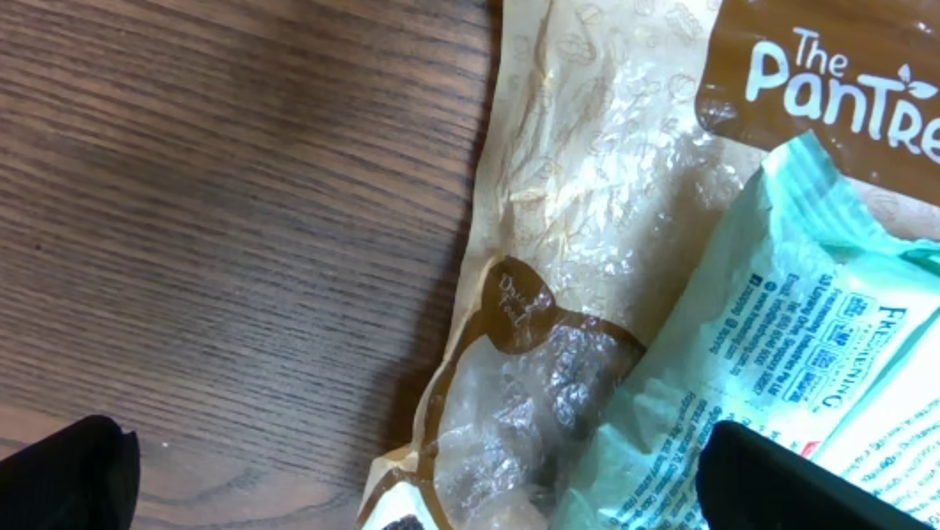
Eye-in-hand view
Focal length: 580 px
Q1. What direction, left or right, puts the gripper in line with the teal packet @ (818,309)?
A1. right

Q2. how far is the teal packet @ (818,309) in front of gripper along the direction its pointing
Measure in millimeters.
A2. 7 millimeters

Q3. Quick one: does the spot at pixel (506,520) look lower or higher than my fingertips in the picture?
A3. lower

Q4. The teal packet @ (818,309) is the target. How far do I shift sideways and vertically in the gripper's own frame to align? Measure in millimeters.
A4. right by 68 millimeters; up by 23 millimeters

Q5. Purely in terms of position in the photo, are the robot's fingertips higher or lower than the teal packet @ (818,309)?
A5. lower

